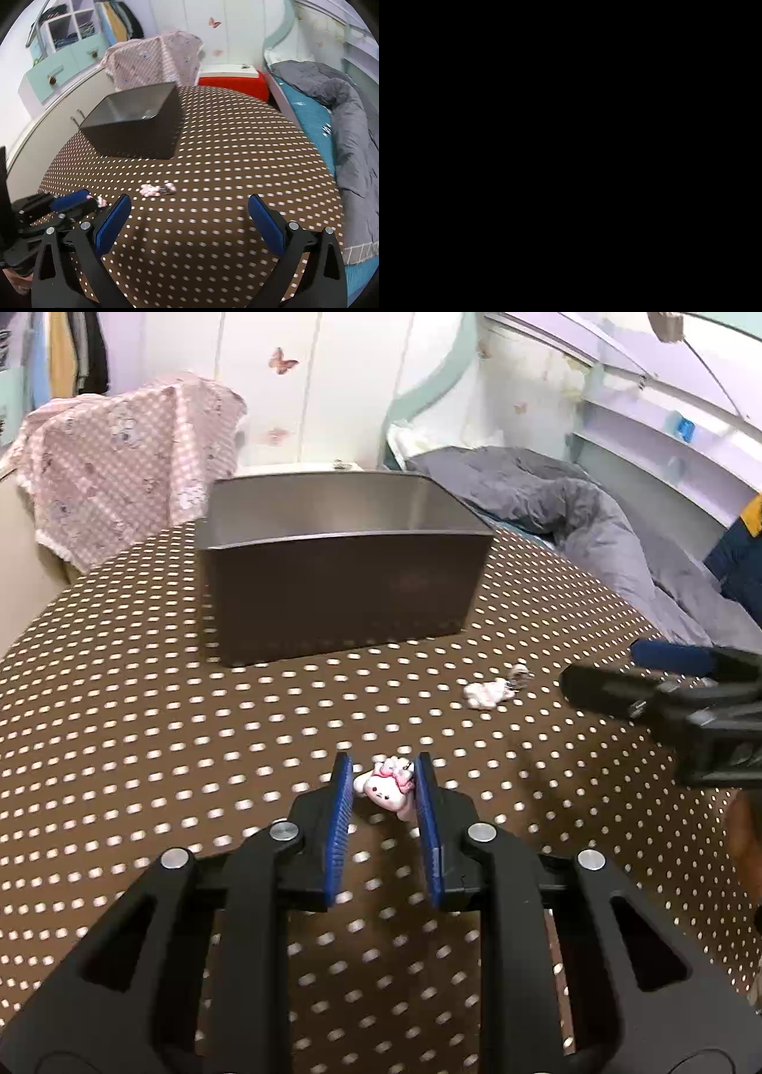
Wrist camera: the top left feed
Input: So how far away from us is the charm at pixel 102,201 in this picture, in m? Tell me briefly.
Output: The depth of the charm at pixel 102,201 is 0.157 m.
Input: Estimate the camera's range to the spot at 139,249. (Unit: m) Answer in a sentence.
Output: From where the picture was taken, the spot at 139,249 is about 0.121 m away.
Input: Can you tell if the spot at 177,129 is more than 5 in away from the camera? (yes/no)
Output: yes
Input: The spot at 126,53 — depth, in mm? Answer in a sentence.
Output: Seen from the camera, the spot at 126,53 lies at a depth of 762 mm.
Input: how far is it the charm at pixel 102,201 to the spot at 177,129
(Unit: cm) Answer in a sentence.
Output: The segment joining the charm at pixel 102,201 and the spot at 177,129 has a length of 14.4 cm.
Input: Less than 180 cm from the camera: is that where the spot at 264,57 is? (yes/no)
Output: yes
